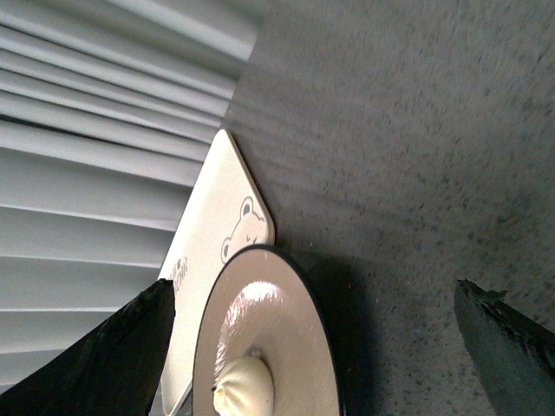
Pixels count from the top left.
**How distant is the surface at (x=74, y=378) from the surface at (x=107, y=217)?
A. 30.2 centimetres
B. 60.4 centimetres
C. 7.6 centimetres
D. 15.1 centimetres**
B.

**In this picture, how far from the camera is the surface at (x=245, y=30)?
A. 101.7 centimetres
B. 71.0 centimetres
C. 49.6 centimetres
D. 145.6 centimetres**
C.

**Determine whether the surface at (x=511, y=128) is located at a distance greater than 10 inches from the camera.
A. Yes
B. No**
B.

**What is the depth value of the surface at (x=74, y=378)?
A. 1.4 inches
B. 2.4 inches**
B.

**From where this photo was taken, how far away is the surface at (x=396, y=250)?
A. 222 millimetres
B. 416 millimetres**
A.

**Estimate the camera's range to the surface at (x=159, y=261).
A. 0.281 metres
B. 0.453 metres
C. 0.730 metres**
C.

